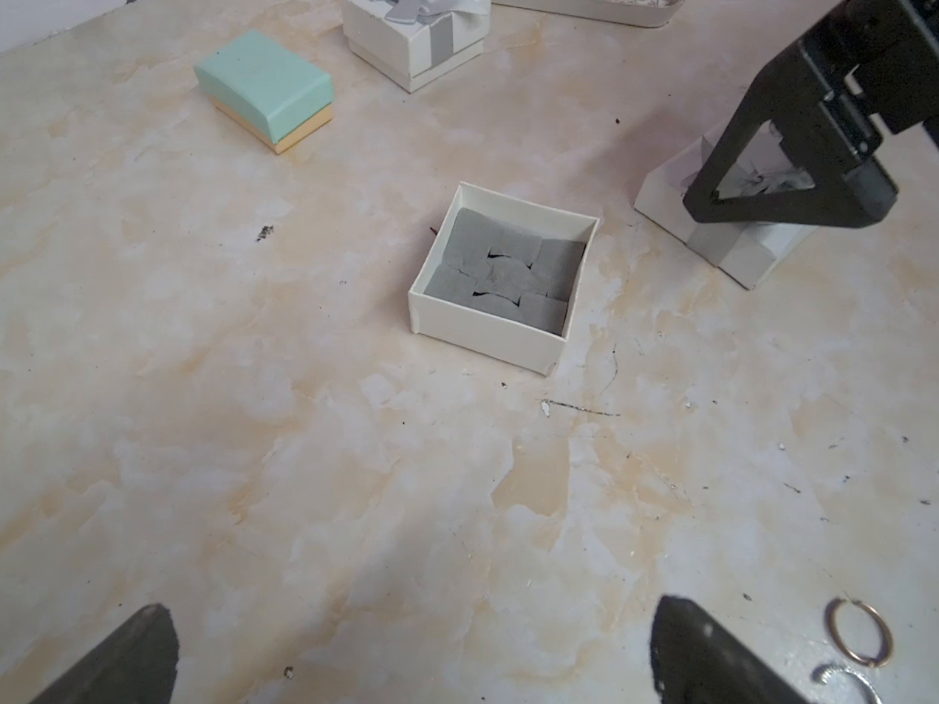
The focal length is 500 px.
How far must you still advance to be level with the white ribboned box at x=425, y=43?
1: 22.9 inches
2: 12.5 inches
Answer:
2
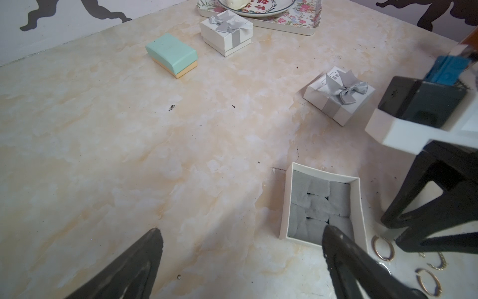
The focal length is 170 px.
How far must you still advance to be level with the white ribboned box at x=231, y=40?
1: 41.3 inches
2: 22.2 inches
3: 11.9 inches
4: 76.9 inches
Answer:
3
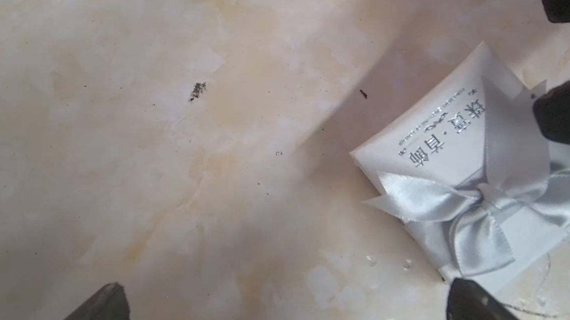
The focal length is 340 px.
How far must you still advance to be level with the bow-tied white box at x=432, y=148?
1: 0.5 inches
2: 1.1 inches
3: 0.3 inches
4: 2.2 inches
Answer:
4
